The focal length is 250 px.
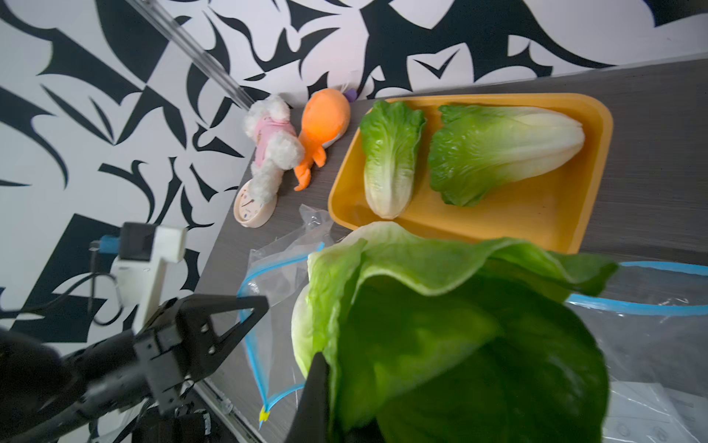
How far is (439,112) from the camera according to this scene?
0.410m

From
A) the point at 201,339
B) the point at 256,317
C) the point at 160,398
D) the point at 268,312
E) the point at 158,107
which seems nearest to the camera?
the point at 160,398

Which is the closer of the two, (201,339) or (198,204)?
(201,339)

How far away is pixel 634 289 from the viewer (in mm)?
279

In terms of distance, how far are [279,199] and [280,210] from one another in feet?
0.100

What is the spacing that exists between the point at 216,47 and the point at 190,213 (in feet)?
1.407

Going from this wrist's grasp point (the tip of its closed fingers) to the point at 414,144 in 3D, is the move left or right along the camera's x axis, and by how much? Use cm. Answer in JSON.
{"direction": "right", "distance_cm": 11.7}

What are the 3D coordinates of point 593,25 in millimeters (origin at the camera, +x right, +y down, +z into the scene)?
(350, -255, 344)

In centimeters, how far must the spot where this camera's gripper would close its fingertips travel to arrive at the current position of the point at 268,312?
21.9

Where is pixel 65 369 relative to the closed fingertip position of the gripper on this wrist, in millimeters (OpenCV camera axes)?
(-213, 54, 96)

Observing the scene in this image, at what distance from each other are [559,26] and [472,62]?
0.119m

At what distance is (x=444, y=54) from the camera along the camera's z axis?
1.480 feet

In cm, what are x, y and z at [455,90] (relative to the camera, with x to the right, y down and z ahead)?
(22.7, -24.5, 49.0)

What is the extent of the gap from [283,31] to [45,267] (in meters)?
0.690

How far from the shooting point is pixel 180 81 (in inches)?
26.30

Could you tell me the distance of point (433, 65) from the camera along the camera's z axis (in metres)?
0.477

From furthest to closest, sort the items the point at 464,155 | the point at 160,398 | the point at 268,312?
the point at 464,155 → the point at 268,312 → the point at 160,398

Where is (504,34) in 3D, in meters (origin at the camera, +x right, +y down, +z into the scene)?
(0.258, -0.278, 0.390)

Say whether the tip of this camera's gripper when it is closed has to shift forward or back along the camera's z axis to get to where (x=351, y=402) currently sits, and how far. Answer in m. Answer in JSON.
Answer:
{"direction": "back", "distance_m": 0.027}

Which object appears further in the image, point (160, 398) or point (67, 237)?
point (67, 237)

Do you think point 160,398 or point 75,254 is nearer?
point 160,398

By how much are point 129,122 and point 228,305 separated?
0.609 meters

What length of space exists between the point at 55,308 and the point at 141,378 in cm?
57.7

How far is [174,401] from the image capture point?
198 mm

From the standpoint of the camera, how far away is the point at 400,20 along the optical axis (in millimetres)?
427

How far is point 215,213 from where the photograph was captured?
79.8cm

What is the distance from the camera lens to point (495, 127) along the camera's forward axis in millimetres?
326
